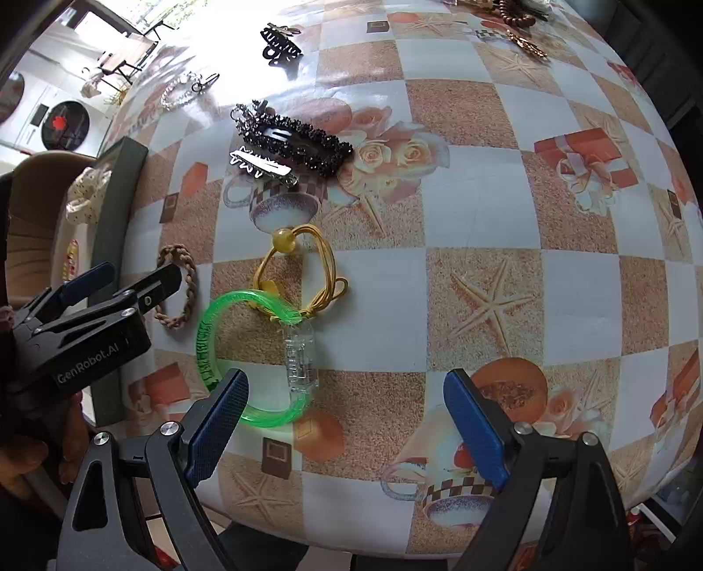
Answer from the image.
* **the surface at (449, 278) camera depth:** 5.0 in
* **point-to-point distance the surface at (449, 278)–the surface at (255, 128):** 6.3 in
* **camera-to-surface at (452, 237) distance:** 5.0 in
* **the surface at (409, 97) camera range:** 5.4 in
* **foreground pick, the surface at (450, 273) vs the surface at (255, 128):** the surface at (450, 273)
